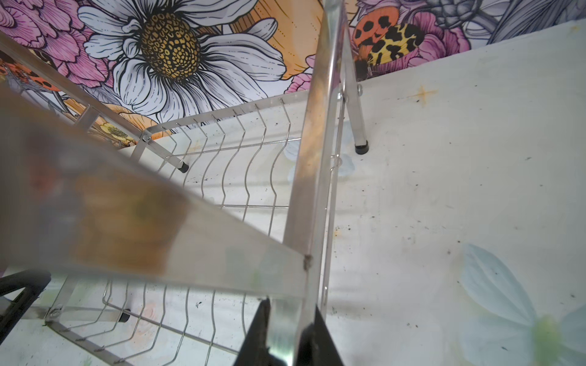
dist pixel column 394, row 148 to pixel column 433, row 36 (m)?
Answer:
0.156 m
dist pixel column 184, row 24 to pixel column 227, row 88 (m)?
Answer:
0.096 m
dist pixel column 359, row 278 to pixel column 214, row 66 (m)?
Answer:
0.341 m
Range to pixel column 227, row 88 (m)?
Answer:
0.351 m
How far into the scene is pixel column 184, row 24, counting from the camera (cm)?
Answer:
27.2 cm
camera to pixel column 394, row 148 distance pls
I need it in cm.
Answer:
24.0 cm
